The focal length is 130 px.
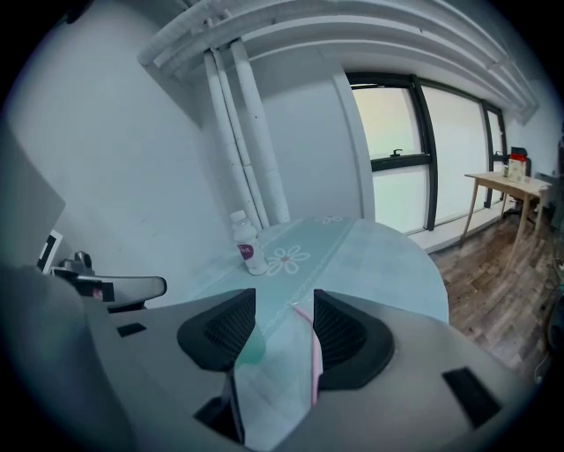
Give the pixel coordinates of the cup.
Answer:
[251, 346]

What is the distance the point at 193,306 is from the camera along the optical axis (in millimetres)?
61

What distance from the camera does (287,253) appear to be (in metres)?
0.456

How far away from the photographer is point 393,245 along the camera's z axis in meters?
0.326

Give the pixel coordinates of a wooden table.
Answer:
(515, 190)

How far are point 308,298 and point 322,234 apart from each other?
29.7 cm

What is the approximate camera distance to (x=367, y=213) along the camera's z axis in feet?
2.932

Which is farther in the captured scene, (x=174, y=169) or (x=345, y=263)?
(x=174, y=169)

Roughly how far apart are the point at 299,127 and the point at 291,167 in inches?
10.59

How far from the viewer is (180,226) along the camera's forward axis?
23.51 inches

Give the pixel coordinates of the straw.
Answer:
(315, 352)

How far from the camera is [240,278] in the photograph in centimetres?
39.2

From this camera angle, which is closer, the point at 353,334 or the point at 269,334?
the point at 353,334

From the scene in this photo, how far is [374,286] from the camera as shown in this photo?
0.778 feet

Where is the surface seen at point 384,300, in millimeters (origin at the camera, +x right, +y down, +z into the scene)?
(195, 145, 200)

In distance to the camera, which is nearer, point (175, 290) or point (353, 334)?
point (353, 334)

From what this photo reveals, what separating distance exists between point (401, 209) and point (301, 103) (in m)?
1.339

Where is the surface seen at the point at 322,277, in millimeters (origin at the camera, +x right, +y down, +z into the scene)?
(97, 131, 314)

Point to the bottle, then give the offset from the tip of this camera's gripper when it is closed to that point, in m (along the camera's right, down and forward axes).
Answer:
(248, 245), offset (-0.085, 0.002, 0.243)

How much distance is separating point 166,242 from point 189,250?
0.138 metres

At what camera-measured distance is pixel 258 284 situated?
0.348m
